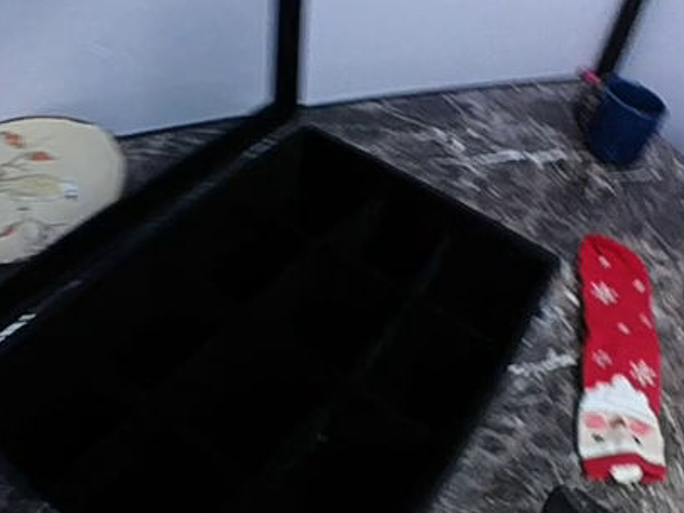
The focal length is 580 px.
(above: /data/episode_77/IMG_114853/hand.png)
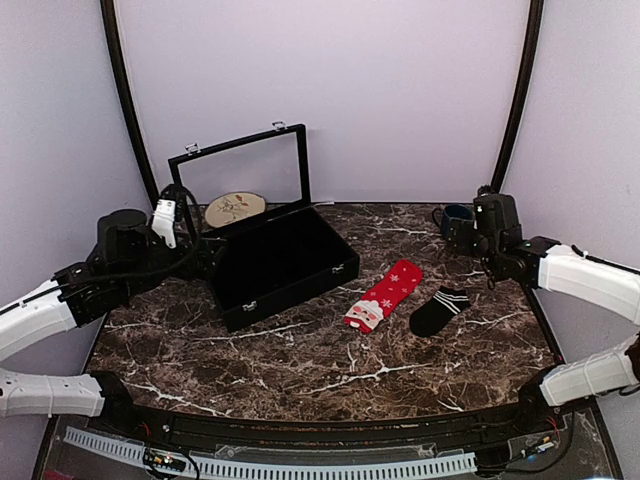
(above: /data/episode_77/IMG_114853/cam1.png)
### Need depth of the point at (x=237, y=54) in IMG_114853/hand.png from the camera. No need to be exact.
556 mm

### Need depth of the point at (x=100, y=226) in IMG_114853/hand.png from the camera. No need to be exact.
343 mm

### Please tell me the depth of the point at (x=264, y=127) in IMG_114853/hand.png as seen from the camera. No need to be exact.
458 mm

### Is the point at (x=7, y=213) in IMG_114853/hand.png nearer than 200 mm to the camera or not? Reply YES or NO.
NO

